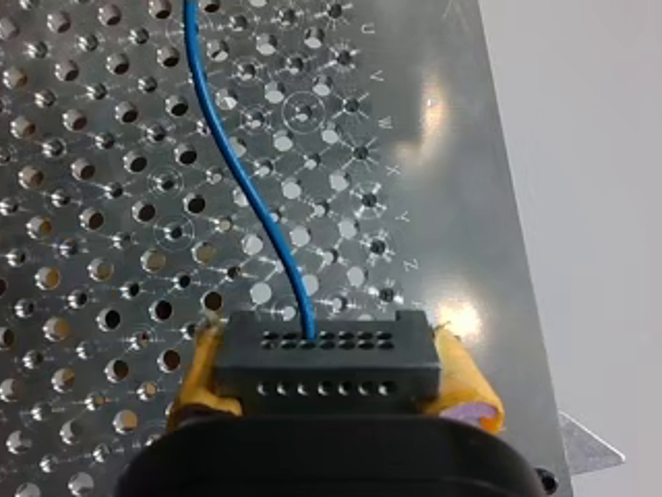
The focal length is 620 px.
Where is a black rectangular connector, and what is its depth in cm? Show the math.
Pixel: (360, 371)
Opposite edges: (216, 363), (437, 363)
Size in pixels = 437 − 216 = 221 px
True size ≈ 3.9 cm
Distance from the camera = focal length × true size / size in pixels = 620 × 3.9 / 221 = 10.9 cm
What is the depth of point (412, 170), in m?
0.260
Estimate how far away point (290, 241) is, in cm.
25.3
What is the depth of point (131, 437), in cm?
24.2
